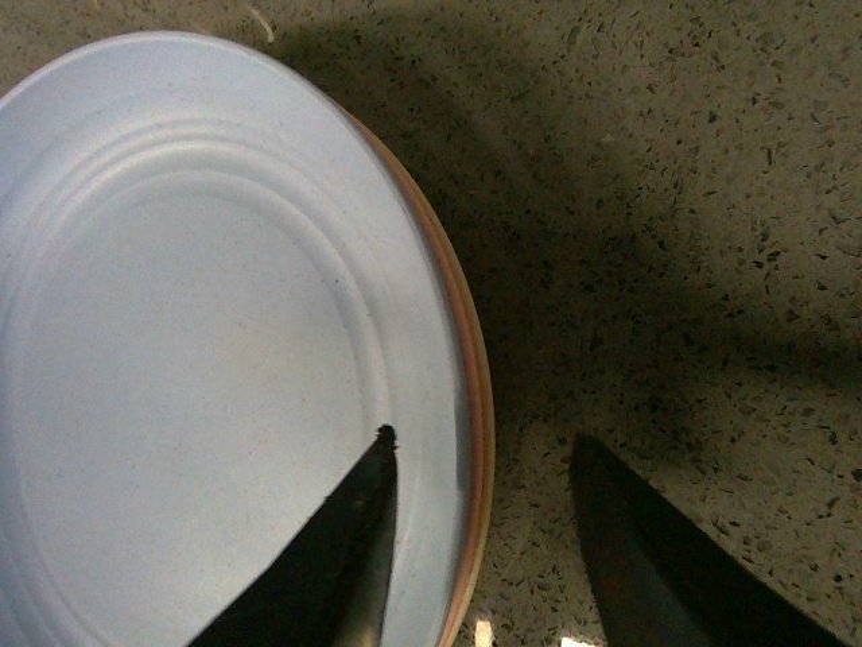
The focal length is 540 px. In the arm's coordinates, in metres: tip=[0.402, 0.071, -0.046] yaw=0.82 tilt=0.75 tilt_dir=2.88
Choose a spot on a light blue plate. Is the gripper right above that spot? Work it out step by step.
Light blue plate: at (204, 351)
Going straight down, the gripper lands at: (504, 441)
Error right in the image ≈ -0.096 m
Error up in the image ≈ 0.022 m
Image right, in the arm's axes = (cos(yaw), sin(yaw)) = (cos(0.82), sin(0.82)) = (0.682, 0.731)
Image up, in the arm's axes = (-sin(yaw), cos(yaw)) = (-0.731, 0.682)
Move = error right × image right + error up × image up = -0.096 × (0.682, 0.731) + 0.022 × (-0.731, 0.682) = (-0.082, -0.055) m
New position = tip + move = (0.402, 0.071) + (-0.082, -0.055) = (0.320, 0.016) m
Length of the move = √((-0.082)² + (-0.055)²) = 0.099 m
Lined up (within 0.02 m)? 0.099 ≥ 0.02, so no
